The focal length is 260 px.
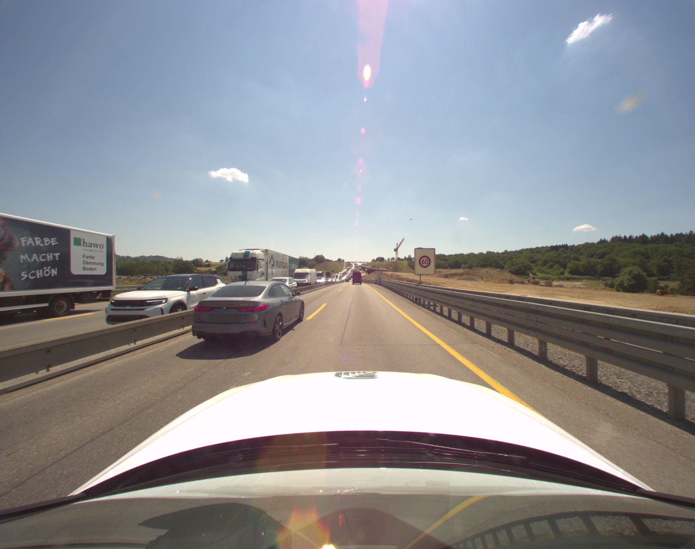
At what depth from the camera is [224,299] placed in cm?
485

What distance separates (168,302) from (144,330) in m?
2.15

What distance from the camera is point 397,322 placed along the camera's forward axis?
8602 mm

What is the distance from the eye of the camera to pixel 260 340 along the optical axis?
5051 mm

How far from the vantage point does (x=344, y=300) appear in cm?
1681

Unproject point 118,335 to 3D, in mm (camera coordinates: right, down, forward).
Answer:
(-4581, 1203, 5101)

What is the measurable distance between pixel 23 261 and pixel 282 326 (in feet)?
32.2

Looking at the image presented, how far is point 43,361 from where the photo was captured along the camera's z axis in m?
3.87

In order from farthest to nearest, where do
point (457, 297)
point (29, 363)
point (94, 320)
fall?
1. point (94, 320)
2. point (457, 297)
3. point (29, 363)

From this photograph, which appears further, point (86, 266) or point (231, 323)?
point (86, 266)

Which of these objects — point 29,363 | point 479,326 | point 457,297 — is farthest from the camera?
point 457,297

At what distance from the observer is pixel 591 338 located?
11.9 feet

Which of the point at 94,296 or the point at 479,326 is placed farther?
the point at 94,296

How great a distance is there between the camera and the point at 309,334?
22.4ft

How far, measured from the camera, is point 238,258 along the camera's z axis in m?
21.9

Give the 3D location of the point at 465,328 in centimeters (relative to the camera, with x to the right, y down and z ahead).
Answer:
(335, 162, 769)

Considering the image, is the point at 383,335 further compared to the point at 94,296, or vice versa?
the point at 94,296

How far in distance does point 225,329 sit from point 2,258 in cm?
970

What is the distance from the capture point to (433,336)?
645 cm

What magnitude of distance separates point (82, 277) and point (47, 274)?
1540 millimetres

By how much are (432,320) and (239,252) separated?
1842cm

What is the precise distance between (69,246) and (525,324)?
624 inches

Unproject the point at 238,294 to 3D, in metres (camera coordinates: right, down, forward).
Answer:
(-2.28, 0.43, 5.20)
